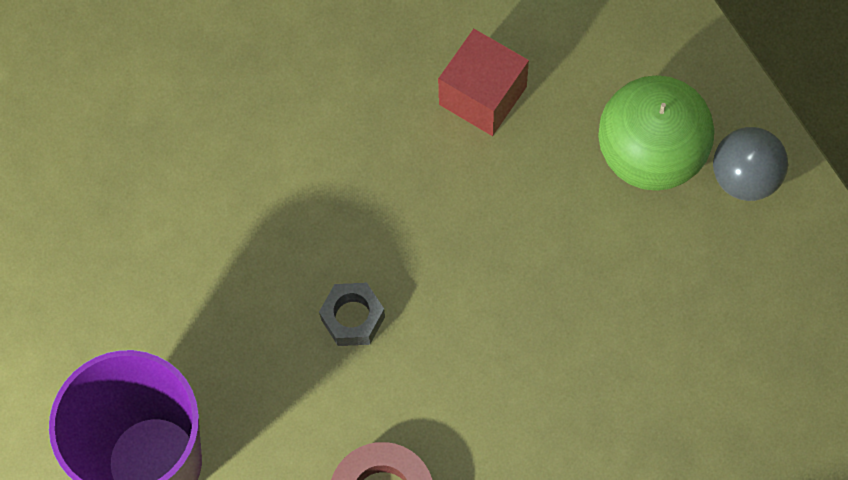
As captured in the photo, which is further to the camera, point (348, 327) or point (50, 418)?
point (348, 327)

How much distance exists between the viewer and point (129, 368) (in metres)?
0.949

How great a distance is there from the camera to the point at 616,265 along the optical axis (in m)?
1.046

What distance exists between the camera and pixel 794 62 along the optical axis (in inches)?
71.39

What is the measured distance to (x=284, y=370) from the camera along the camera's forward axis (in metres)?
1.029

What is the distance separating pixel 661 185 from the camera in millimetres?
1027

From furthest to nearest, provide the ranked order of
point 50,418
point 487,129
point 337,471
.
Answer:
1. point 487,129
2. point 337,471
3. point 50,418

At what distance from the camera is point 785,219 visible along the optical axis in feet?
3.454

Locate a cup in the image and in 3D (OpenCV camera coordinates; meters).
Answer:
(126, 420), at (-0.166, 0.101, 1.006)

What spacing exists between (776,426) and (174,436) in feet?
1.111

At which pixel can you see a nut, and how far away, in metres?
(347, 296), 1.030 metres

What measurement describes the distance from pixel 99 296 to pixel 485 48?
267 mm

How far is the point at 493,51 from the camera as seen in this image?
105.0 centimetres

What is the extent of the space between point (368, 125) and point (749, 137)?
0.225m

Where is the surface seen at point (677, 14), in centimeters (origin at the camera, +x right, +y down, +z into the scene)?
(15.4, -13.7, 109.8)

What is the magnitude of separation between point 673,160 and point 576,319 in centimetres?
10.7

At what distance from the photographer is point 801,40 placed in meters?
1.821

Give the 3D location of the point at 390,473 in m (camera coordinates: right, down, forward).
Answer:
(-0.019, 0.131, 1.008)

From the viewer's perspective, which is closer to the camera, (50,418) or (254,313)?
(50,418)
